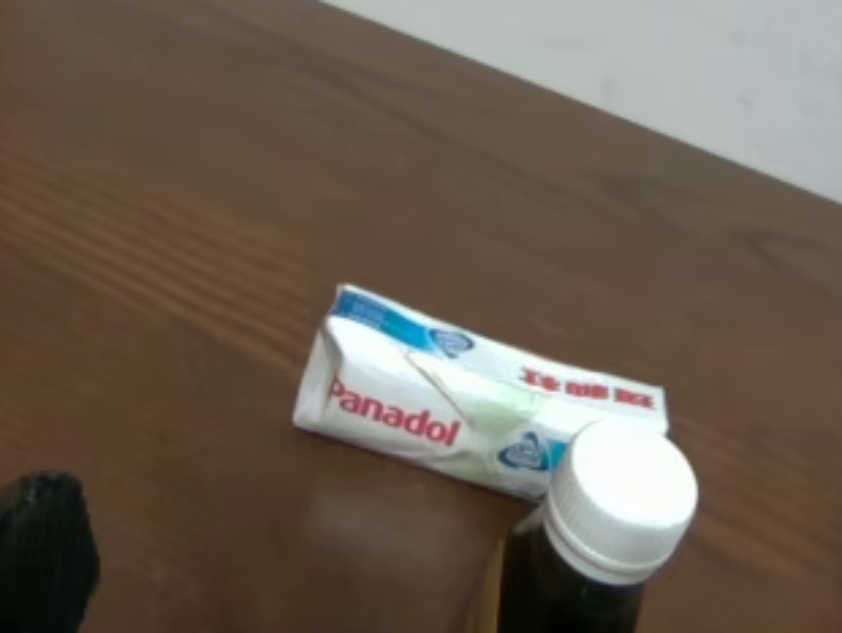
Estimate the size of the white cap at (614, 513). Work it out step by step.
True size: about 3.4 cm
Endpoints: (584, 574), (655, 433)
Size in pixels = sqrt((655 - 584)^2 + (574 - 433)^2) = 158 px
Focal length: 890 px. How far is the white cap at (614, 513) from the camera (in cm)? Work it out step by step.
Depth = focal length * true size / size in pixels = 890 * 3.4 / 158 = 19.2 cm
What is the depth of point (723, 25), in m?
0.584
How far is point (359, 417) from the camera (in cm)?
30.6
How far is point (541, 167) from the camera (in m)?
0.537
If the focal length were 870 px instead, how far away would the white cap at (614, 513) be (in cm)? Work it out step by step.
Depth = focal length * true size / size in pixels = 870 * 3.4 / 158 = 18.7 cm
